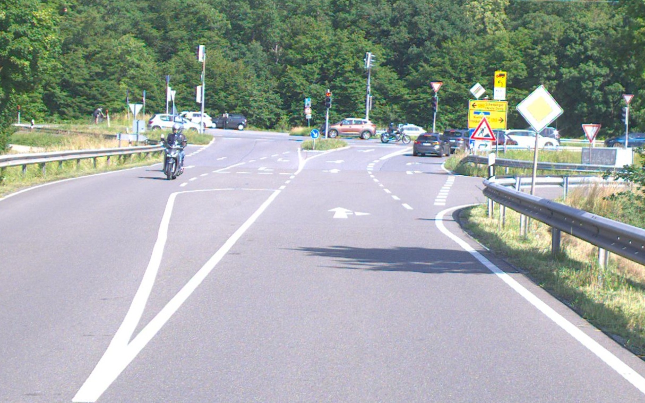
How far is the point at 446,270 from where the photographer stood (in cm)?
2057

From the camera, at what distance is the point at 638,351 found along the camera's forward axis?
42.9 feet

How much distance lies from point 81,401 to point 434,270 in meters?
10.4

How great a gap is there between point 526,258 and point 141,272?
221 inches

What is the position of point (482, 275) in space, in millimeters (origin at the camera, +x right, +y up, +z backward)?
(1755, -801, -19874)

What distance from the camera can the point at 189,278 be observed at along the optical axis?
62.4ft

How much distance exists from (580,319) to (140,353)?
173 inches

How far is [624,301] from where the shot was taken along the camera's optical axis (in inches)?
668

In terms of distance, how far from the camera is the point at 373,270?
2042cm

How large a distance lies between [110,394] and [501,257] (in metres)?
12.7

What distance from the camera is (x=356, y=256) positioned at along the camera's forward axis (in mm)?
22790

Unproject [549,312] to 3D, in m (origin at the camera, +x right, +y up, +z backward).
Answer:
(2.00, -0.97, -16.01)

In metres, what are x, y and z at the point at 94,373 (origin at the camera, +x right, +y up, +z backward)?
(-1.45, -1.09, -11.65)

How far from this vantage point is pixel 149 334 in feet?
45.9

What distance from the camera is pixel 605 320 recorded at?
50.0 feet

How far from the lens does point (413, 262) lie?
2189cm
